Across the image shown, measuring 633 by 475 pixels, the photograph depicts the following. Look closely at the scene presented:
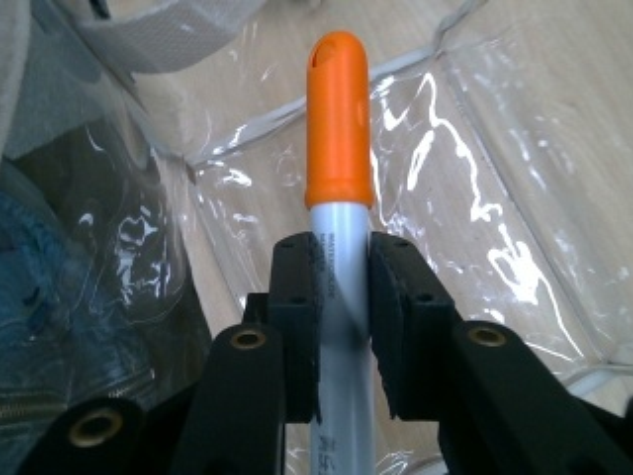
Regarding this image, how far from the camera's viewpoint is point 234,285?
0.272 metres

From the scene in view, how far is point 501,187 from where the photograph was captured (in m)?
0.288

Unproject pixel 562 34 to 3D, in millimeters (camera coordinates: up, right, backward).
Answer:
(144, 175, -309)

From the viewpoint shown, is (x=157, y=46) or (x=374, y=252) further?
(x=157, y=46)

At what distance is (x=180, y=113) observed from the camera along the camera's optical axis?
0.290 meters

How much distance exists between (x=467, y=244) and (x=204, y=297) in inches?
6.78

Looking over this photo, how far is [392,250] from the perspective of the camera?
96 mm

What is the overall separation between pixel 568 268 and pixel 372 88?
6.87 inches

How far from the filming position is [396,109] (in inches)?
11.60

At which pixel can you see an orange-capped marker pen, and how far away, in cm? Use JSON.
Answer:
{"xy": [339, 149], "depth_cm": 11.7}

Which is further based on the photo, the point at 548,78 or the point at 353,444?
the point at 548,78

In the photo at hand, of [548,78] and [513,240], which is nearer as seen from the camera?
[513,240]

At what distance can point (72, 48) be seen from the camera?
0.113 metres

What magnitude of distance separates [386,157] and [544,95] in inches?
4.74

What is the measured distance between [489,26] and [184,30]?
261mm

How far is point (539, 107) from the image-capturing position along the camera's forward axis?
0.299 meters

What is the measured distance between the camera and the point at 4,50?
0.079 metres

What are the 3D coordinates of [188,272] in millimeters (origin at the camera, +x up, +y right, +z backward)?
(-22, -83, -276)
